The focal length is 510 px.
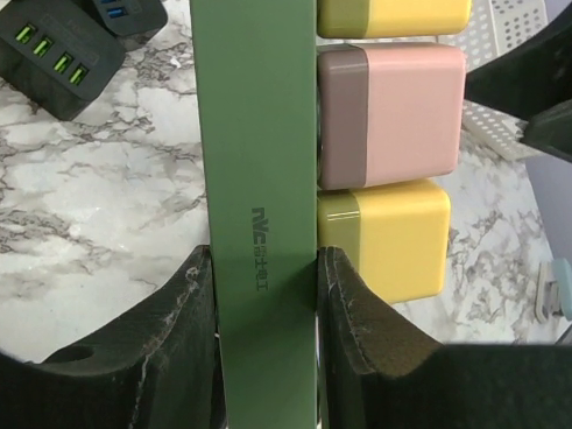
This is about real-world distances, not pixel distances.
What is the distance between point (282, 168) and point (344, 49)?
0.128 ft

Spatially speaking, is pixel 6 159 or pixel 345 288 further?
pixel 6 159

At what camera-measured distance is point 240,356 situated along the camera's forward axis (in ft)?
0.479

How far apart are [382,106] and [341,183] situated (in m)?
0.025

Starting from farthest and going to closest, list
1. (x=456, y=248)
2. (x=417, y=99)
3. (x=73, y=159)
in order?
(x=456, y=248) > (x=73, y=159) > (x=417, y=99)

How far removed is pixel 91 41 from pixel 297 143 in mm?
209

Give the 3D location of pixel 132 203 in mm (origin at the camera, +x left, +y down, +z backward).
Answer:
(95, -7, -314)

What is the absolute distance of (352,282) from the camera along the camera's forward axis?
112 millimetres

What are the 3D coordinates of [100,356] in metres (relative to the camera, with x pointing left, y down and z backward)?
(0.026, 0.020, -0.073)

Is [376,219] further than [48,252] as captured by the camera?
No

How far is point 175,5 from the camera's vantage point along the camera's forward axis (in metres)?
0.369

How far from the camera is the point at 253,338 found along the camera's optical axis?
0.144 metres

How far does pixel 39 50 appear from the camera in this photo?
26.3 cm

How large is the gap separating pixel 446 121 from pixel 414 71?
0.76 inches

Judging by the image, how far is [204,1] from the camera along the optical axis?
108 mm

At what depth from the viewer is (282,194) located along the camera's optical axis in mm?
128

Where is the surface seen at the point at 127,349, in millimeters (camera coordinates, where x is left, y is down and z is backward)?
(24, 20, -77)

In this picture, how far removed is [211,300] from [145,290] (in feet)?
0.664

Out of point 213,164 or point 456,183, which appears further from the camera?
point 456,183

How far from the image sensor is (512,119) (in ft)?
2.076

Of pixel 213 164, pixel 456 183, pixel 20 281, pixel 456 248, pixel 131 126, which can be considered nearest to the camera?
pixel 213 164

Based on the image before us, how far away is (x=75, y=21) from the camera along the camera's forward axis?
0.277 m

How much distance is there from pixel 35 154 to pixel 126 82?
0.262ft
